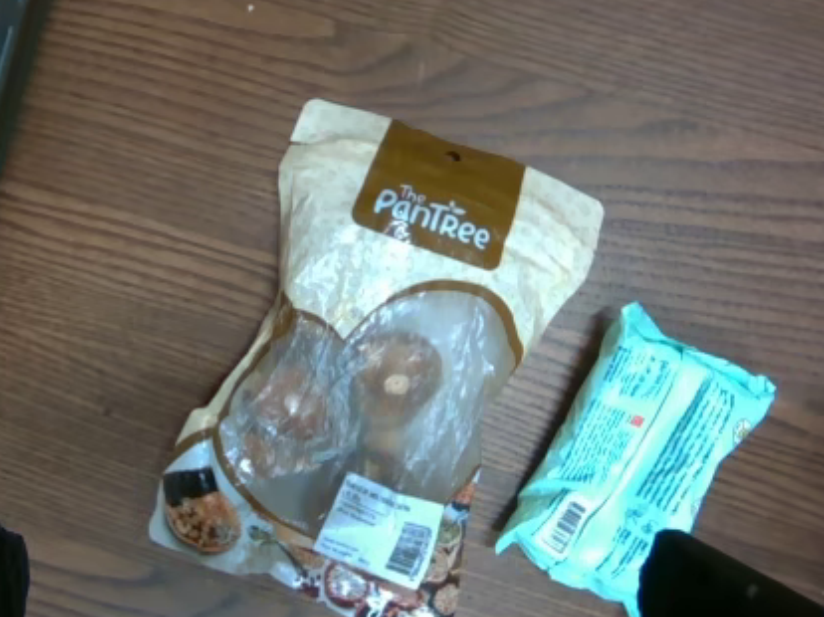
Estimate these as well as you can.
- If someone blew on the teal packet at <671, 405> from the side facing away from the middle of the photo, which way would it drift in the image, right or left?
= left
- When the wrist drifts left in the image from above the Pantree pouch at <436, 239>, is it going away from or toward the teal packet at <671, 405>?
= away from
